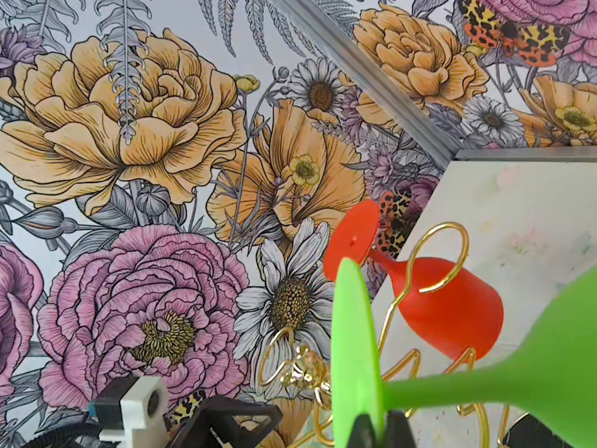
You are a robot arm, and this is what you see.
Given the spot at (20,287) and the spot at (594,42), return the one closer to the camera.
The spot at (594,42)
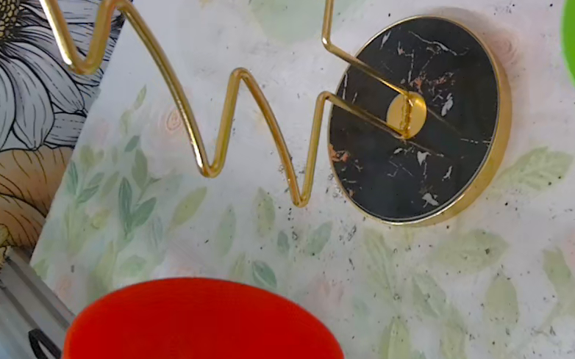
Given the spot at (346,333) and the spot at (493,149), return the one closer to the camera.
The spot at (493,149)
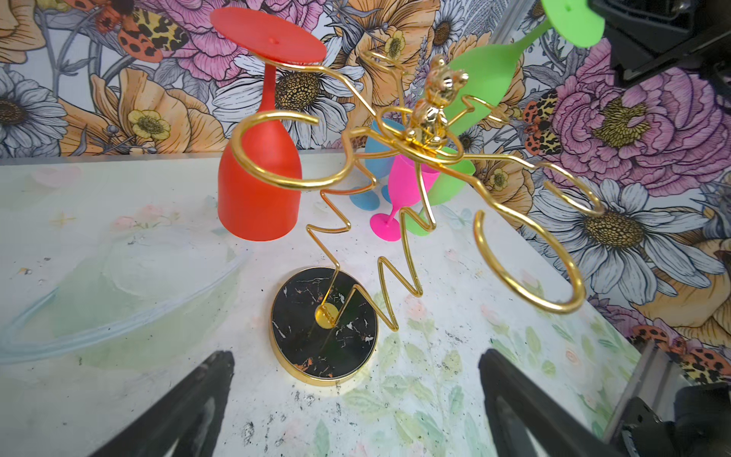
Given the spot at (508,437) and the spot at (423,275), return the one closer to the camera.
The spot at (508,437)
